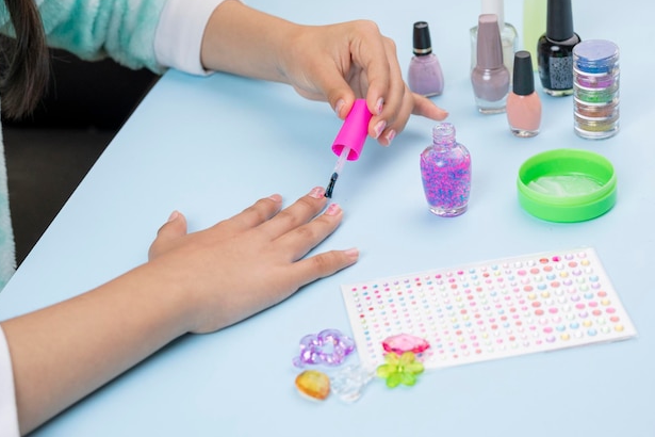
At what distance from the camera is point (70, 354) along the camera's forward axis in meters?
0.75

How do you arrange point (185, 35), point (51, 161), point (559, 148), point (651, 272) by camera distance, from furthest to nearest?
1. point (51, 161)
2. point (185, 35)
3. point (559, 148)
4. point (651, 272)

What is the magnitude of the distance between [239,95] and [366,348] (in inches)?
19.9

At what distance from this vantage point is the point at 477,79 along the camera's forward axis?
1.04 m

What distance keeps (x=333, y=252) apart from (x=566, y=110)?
1.15 feet

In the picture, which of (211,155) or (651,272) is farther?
(211,155)

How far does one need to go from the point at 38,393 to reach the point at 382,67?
19.8 inches

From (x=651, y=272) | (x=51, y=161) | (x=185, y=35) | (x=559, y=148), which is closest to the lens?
(x=651, y=272)

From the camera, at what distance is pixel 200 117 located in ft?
3.70

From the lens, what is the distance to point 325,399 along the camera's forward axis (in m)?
0.72

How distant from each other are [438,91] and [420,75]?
1.2 inches

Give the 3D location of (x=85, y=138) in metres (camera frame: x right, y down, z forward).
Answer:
(-0.38, -0.13, 1.46)

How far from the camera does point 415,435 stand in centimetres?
68

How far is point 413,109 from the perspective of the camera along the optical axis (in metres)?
1.04

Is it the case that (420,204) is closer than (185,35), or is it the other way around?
(420,204)

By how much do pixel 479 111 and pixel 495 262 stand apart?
0.93ft

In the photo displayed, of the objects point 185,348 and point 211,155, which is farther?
point 211,155

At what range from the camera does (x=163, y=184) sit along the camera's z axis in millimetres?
1018

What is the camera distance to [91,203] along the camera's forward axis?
1.00 m

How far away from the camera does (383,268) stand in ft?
2.78

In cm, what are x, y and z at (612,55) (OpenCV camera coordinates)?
(29, -16, 93)

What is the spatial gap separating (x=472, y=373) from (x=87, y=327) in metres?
0.31

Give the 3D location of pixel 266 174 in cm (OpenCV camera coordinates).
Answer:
(-7, -5, 101)
